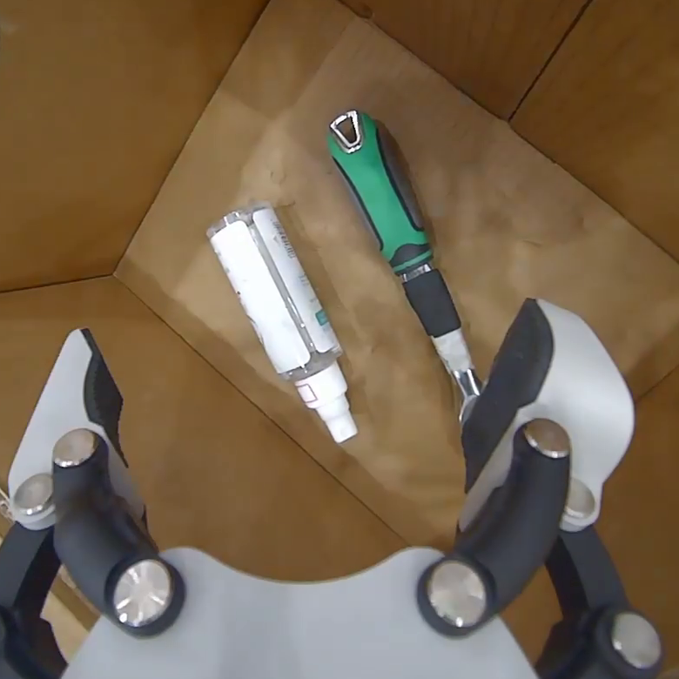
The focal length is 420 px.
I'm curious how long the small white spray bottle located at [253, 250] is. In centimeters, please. 14.0 centimeters.
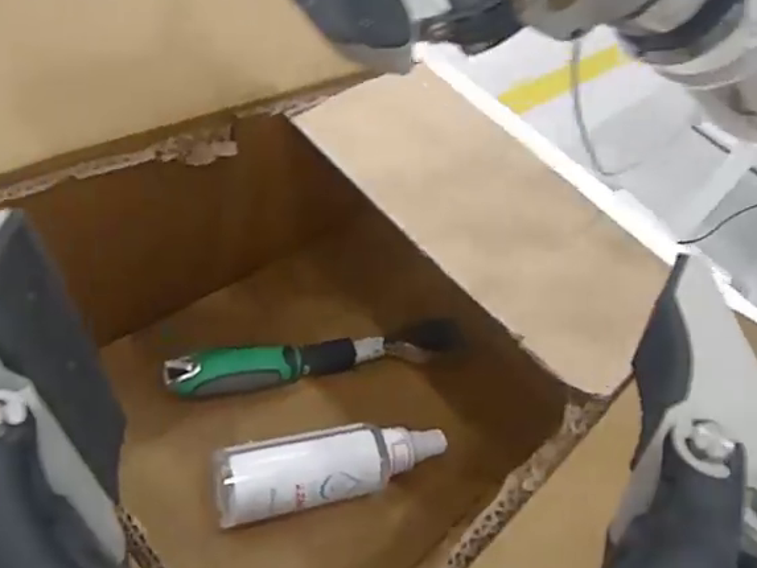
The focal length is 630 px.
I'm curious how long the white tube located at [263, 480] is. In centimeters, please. 13.8 centimeters.
